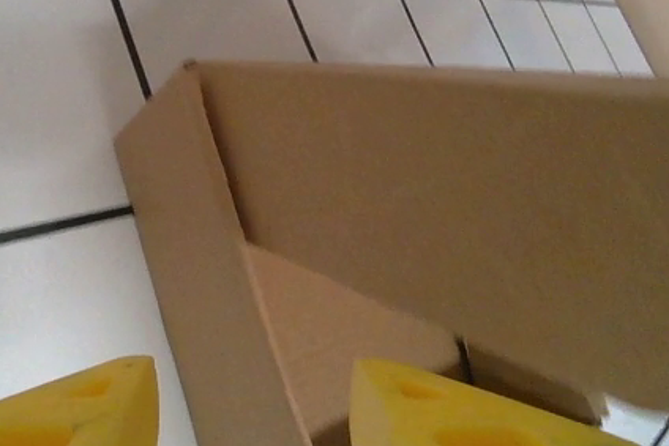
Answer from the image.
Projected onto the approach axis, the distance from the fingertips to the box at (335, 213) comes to 5.5 centimetres.
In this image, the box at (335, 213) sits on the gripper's right.
